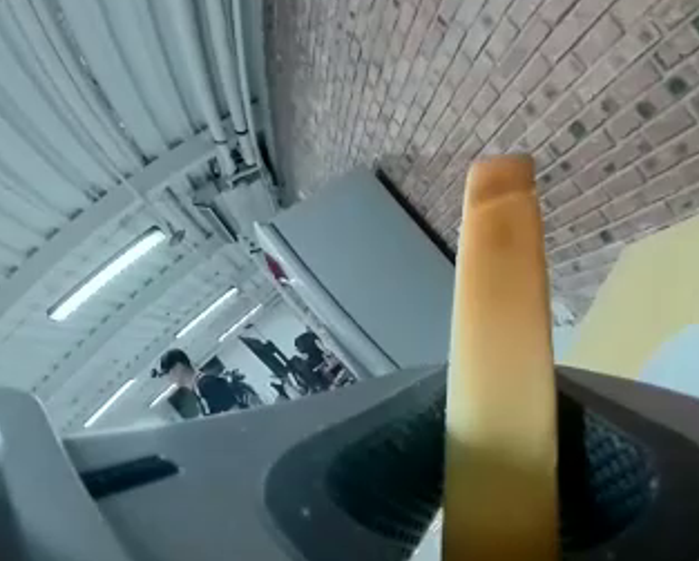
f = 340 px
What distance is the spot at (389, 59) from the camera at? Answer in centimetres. Maybe 106.3 centimetres.
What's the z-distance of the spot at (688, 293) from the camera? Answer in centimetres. 28.9 centimetres.
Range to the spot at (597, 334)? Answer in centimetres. The camera is 43.2 centimetres from the spot at (597, 334).
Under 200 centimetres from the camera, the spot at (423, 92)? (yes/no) yes
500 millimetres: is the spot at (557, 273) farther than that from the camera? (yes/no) yes
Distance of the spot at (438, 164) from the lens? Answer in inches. The depth is 48.7 inches.
